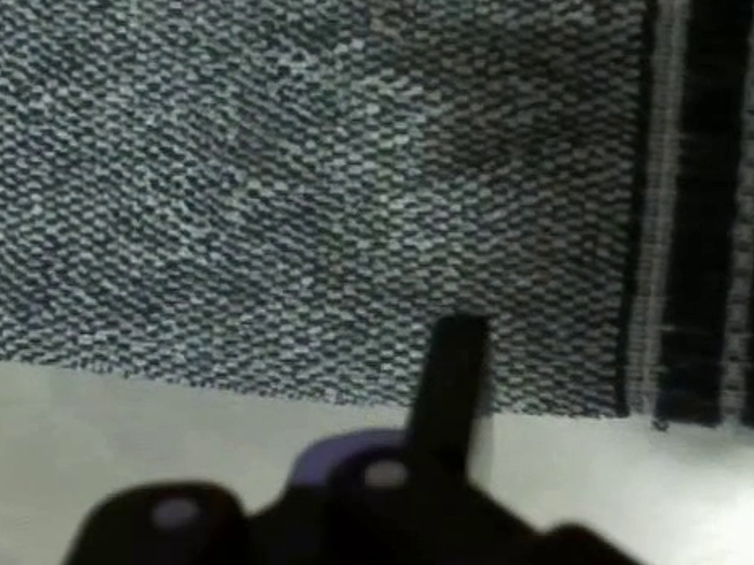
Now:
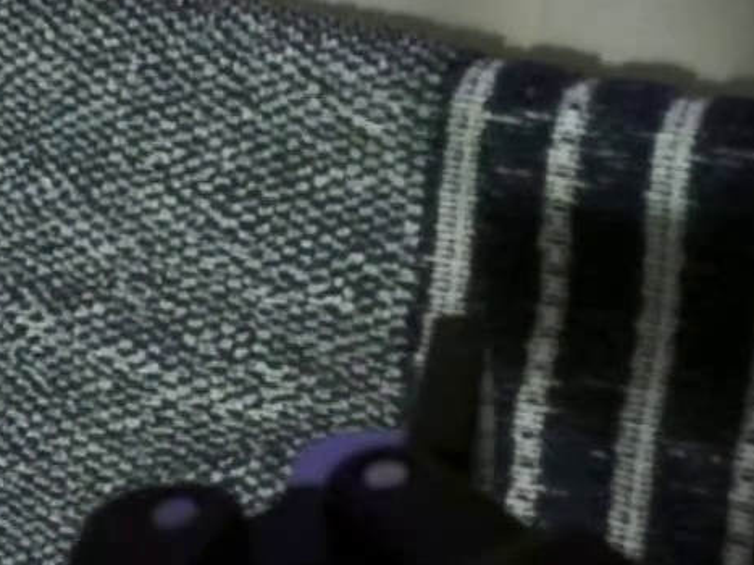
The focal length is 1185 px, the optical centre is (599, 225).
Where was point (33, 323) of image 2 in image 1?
[294, 64]
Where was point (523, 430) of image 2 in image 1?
[751, 109]
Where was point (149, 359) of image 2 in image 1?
[412, 82]
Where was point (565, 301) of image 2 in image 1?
out of view
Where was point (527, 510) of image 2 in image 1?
out of view
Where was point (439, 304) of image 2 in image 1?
[669, 11]
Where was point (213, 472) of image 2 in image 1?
[480, 173]
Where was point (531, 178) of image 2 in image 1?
out of view
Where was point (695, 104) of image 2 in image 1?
out of view
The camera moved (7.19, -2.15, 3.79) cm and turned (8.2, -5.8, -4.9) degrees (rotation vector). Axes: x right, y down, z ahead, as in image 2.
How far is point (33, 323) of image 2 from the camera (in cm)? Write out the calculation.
Match in image 1: (294, 64)
Lens distortion: small
Without the rotation = (294, 64) rotated by (-8.2, 5.8, 4.9) degrees = (429, 216)
Shift in x = 429 - 33 = 396 px
Pixels from centre = 429 - 599 = -170 px
Depth = (focal length * move right - pixels from centre * move ahead) / shift = (1185 * 7.19 - (-170) * 3.79) / 396 = (8520.15 - (-644.3)) / 396 = 9164.45 / 396 = 23.1 cm
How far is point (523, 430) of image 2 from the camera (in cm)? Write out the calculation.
Match in image 1: (751, 109)
Lens distortion: small
Without the rotation = (751, 109) rotated by (-8.2, 5.8, 4.9) degrees = (877, 297)
Shift in x = 877 - 523 = 354 px
Pixels from centre = 877 - 599 = 278 px
Depth = (focal length * move right - pixels from centre * move ahead) / shift = (1185 * 7.19 - 278 * 3.79) / 354 = (8520.15 - 1053.62) / 354 = 7466.53 / 354 = 21.1 cm
